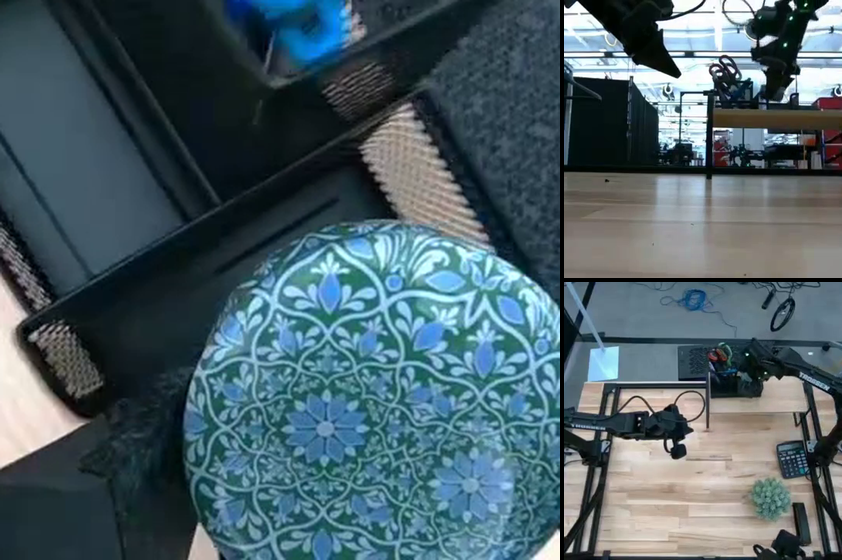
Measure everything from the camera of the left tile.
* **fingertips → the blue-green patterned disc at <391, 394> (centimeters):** 4
